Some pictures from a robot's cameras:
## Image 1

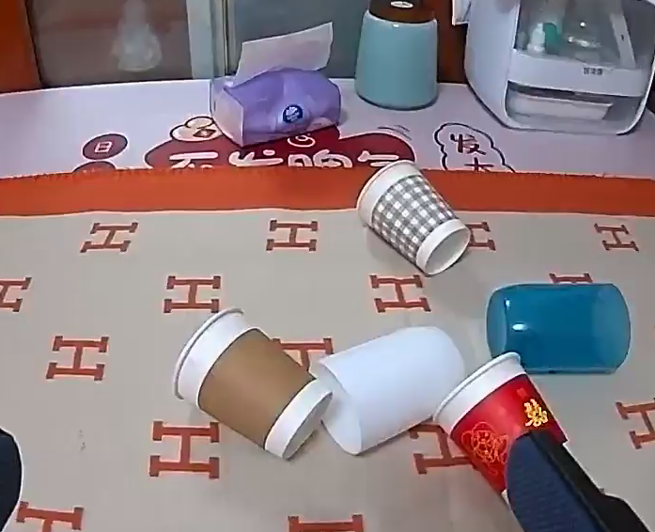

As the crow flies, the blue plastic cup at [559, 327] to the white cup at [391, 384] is 0.14 meters.
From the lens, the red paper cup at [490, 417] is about 0.33 meters away.
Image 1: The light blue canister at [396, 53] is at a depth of 0.70 meters.
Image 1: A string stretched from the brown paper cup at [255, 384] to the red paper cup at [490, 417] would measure 0.14 meters.
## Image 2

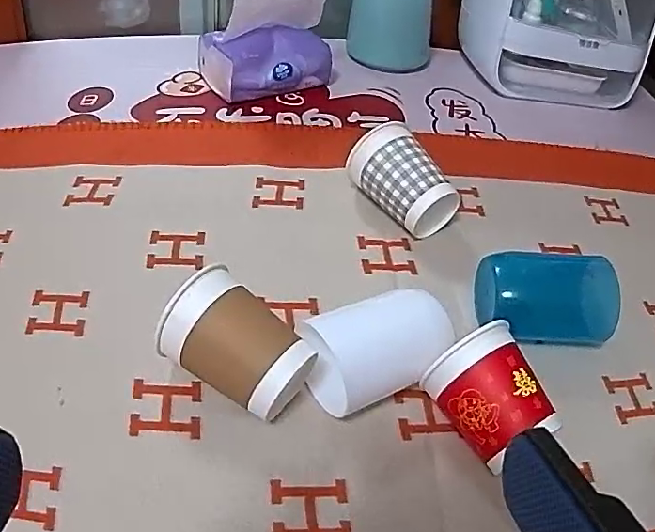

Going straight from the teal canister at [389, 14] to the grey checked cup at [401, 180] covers 0.32 meters.
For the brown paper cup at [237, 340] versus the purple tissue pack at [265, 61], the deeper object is the purple tissue pack.
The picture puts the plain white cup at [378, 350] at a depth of 0.34 meters.
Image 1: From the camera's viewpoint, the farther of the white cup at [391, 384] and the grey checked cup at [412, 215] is the grey checked cup.
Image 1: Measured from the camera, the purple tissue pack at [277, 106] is 0.65 meters away.
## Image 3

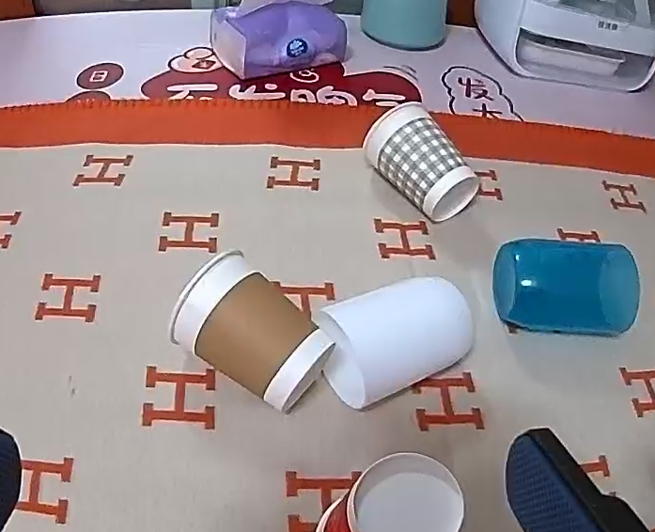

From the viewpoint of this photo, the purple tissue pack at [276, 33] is 0.60 meters away.
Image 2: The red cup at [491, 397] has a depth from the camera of 0.32 meters.
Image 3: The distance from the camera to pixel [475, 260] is 0.46 meters.
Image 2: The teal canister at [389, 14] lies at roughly 0.68 meters from the camera.
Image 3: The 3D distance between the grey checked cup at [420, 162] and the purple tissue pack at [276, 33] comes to 0.26 meters.
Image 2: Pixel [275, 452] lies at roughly 0.34 meters from the camera.
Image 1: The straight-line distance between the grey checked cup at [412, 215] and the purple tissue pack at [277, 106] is 0.25 meters.
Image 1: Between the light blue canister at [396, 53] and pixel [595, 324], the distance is 0.45 meters.
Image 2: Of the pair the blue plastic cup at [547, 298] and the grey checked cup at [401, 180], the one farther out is the grey checked cup.
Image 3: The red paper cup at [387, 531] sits 0.24 meters from the camera.
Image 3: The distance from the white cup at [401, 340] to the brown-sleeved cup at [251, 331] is 0.09 meters.
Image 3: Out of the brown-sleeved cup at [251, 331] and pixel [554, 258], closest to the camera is the brown-sleeved cup at [251, 331].
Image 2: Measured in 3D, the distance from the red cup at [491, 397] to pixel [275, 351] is 0.13 meters.
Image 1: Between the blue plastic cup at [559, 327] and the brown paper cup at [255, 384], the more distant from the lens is the blue plastic cup.
